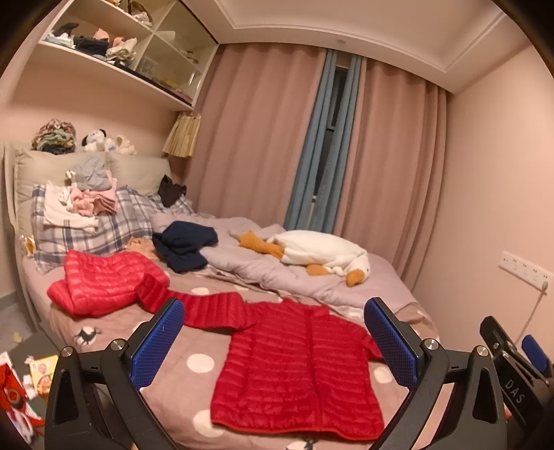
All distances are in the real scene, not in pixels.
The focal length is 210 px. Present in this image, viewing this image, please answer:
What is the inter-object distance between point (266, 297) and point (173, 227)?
59.7cm

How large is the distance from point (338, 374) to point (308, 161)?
148.8 cm

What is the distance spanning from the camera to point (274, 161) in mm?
1671

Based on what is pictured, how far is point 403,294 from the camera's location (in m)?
1.007

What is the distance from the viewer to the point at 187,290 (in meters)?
0.751

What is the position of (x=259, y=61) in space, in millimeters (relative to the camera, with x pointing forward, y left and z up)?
(1518, 169, 1687)

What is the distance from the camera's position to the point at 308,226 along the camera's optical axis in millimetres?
1710

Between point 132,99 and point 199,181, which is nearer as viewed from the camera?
point 132,99

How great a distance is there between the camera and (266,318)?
0.656 meters

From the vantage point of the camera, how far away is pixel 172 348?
0.459m

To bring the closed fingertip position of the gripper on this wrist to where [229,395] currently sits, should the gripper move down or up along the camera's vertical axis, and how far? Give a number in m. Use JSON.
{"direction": "down", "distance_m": 0.301}

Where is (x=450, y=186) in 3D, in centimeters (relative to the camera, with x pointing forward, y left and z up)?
(128.9, -143.3, 42.5)

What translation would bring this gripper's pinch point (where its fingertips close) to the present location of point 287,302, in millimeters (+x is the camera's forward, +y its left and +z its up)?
(648, -41, -208)

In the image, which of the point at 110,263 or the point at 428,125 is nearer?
the point at 110,263

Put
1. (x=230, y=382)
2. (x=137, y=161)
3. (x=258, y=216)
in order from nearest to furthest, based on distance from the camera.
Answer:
1. (x=230, y=382)
2. (x=137, y=161)
3. (x=258, y=216)

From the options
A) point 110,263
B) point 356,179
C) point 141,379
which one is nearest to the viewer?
point 141,379

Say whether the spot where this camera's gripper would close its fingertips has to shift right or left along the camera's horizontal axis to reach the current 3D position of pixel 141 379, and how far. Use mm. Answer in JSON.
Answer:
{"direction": "left", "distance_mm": 56}

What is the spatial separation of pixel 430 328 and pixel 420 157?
1.385 m

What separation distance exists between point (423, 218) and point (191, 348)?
1.845m

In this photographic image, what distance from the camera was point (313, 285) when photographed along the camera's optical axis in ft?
2.954

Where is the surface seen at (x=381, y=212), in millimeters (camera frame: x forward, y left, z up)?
(1541, -825, 200)

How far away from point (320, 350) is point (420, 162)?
169.6 cm

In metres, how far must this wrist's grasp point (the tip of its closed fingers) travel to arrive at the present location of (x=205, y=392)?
0.417

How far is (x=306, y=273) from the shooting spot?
3.459 ft

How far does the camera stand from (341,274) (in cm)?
105.6

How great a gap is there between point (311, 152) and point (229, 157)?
0.710m

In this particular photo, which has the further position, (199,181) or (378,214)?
(199,181)
